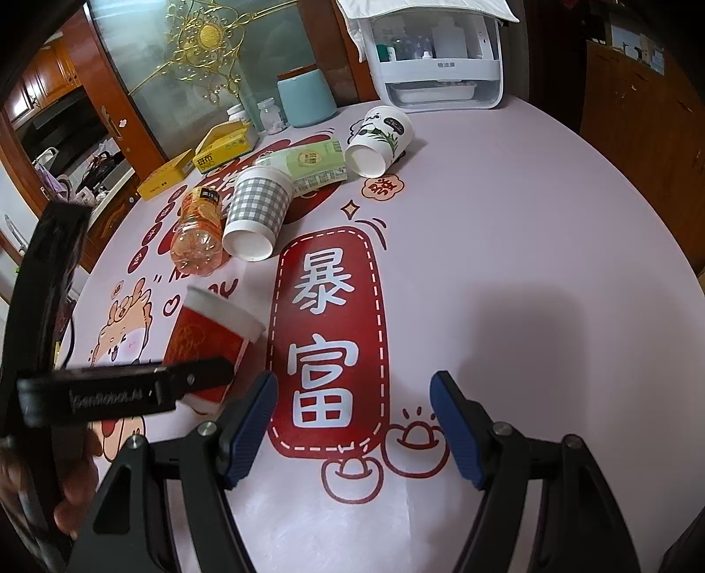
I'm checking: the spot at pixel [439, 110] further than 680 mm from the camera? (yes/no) no
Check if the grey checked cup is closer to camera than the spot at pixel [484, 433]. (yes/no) no
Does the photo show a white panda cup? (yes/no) yes
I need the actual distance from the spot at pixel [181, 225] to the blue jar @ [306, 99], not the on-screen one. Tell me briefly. About 392 mm.
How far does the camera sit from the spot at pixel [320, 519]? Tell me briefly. 131 mm from the camera.
